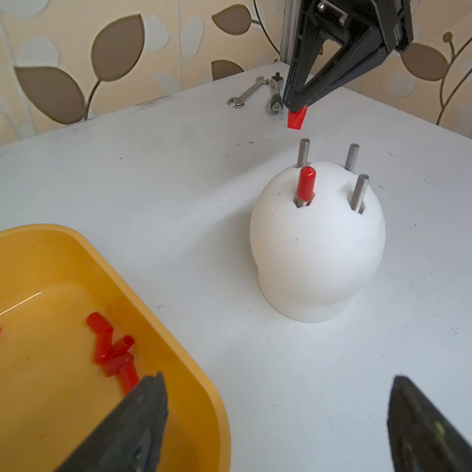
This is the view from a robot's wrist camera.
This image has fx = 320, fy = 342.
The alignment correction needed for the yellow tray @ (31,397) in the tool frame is 0.173 meters to the left and 0.121 meters down.
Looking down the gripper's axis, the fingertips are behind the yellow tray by 0.081 meters.
